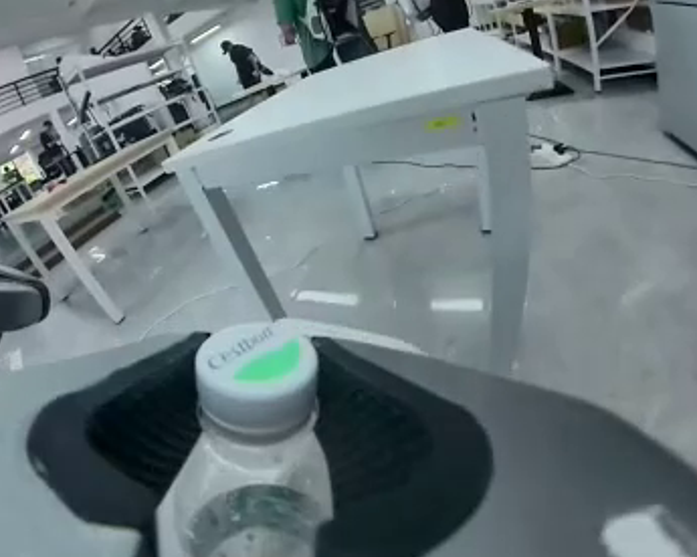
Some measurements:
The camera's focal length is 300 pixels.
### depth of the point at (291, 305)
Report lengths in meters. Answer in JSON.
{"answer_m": 1.19}

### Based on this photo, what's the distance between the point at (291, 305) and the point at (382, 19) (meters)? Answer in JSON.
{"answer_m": 4.73}

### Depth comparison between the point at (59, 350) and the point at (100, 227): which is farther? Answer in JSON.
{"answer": "point at (100, 227)"}

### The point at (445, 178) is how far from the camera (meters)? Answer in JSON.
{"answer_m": 1.56}

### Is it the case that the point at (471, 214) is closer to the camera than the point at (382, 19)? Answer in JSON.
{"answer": true}

